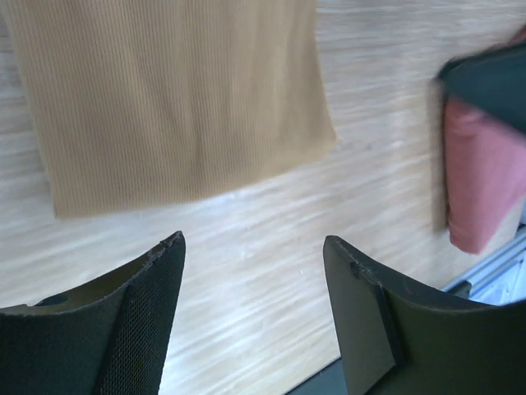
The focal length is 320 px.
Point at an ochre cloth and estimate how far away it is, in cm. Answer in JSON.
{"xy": [165, 102], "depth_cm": 16.6}
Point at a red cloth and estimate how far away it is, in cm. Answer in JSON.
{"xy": [485, 150], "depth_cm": 29.9}
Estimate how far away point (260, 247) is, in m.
0.252
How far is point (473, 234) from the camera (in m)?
0.357
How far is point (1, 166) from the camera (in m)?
0.149
